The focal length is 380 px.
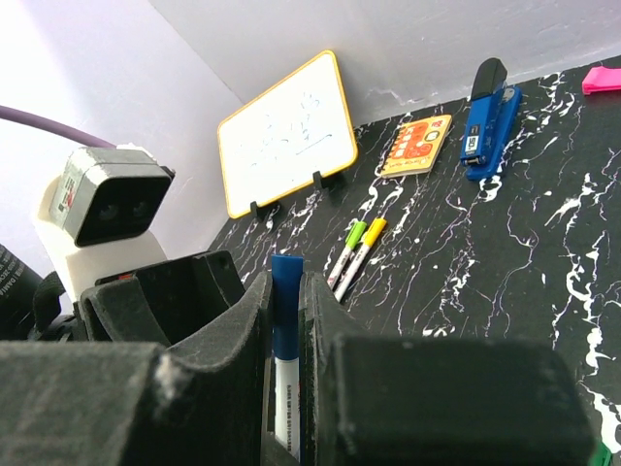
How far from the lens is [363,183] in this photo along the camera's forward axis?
57.5 cm

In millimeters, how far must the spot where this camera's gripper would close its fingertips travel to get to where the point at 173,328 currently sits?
69

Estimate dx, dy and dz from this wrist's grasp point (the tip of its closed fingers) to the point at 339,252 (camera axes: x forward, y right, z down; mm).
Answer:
(361, 45, 5)

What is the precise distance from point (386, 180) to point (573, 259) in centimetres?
27.8

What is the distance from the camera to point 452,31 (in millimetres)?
506

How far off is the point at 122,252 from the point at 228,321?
12.7 cm

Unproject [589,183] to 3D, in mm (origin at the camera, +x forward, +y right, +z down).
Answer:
(339, 250, -47)

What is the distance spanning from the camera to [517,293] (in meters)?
0.319

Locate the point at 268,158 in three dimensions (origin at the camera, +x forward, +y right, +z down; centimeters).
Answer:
(69.5, -7.8, -14.2)

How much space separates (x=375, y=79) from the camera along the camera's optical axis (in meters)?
0.638

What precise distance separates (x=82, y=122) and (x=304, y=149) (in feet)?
1.328

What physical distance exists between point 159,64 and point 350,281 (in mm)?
610

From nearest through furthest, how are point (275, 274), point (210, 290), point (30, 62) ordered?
point (275, 274)
point (210, 290)
point (30, 62)

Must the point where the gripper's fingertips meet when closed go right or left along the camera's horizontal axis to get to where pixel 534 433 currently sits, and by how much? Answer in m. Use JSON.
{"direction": "right", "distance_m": 0.025}

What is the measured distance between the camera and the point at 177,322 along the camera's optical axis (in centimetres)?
18.4

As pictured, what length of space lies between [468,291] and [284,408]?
0.252 m

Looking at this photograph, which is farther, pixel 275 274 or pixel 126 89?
pixel 126 89

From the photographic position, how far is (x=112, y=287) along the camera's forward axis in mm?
161

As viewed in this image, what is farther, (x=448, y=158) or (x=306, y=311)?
(x=448, y=158)

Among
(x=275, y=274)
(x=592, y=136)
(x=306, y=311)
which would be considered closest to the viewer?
(x=306, y=311)

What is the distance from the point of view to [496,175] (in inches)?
16.40

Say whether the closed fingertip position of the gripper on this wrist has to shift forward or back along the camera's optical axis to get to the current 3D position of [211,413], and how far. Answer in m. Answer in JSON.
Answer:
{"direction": "back", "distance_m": 0.099}

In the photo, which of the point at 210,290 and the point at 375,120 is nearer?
the point at 210,290

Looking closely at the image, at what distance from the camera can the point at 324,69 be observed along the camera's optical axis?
63.4 cm

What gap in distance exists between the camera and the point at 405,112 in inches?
25.07

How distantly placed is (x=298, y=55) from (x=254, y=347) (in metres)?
0.699

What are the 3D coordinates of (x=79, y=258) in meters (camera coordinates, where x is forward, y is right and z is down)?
(0.173, -0.106, 0.010)
